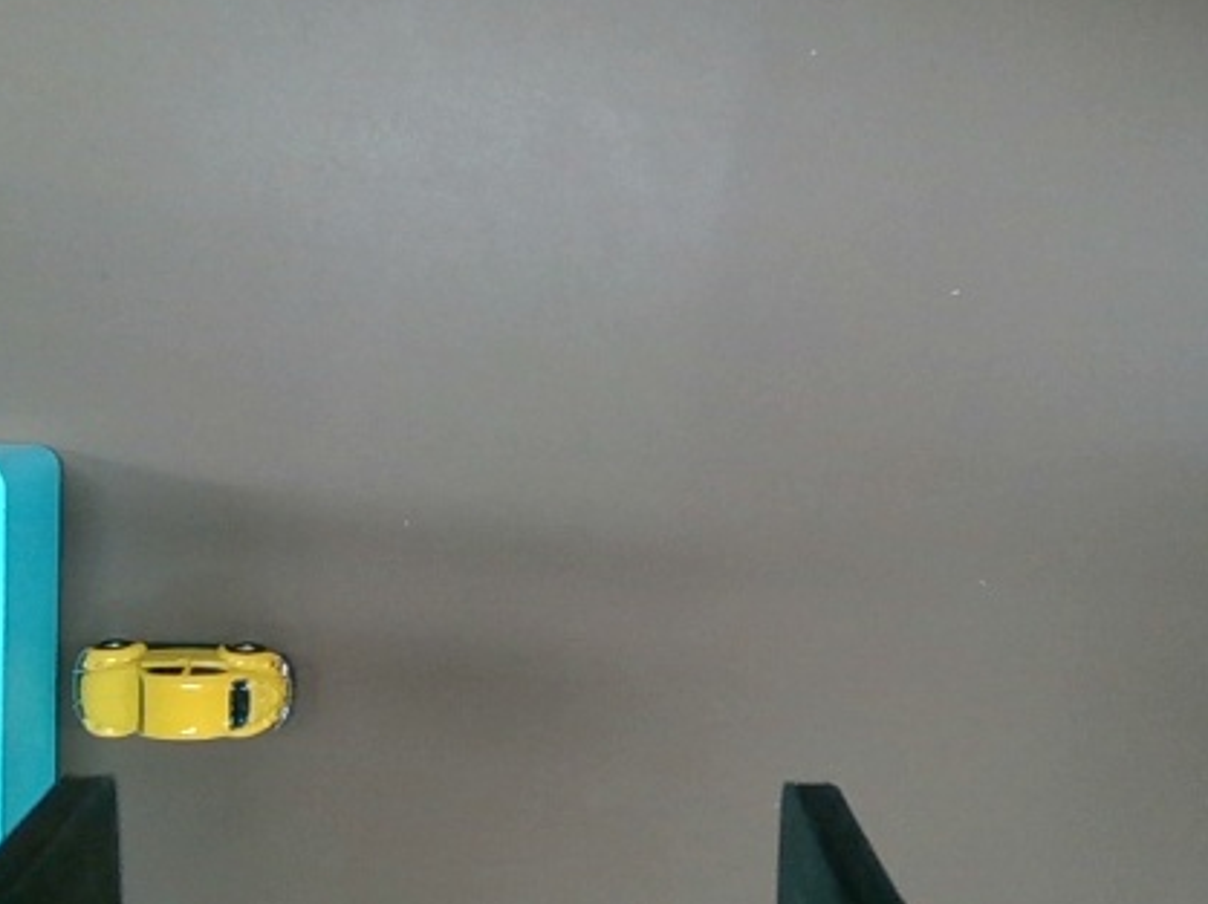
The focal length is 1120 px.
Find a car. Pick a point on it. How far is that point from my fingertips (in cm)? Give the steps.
Where the fingertips would meet: pixel (456, 805), depth ≈ 16.4 cm
Car: pixel (183, 691), depth ≈ 57.8 cm
Ahead = object depth - fingertip depth = 57.8 - 16.4 = 41.4 cm
Right of the fingertips ≈ -16.7 cm
Down from the fingertips ≈ 9.8 cm
Distance = √(ahead² + right² + down²) = √(41.4² + (-16.7)² + 9.8²) = 45.7 cm
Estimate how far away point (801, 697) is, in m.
0.635
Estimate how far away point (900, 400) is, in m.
0.627
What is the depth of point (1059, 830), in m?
0.653
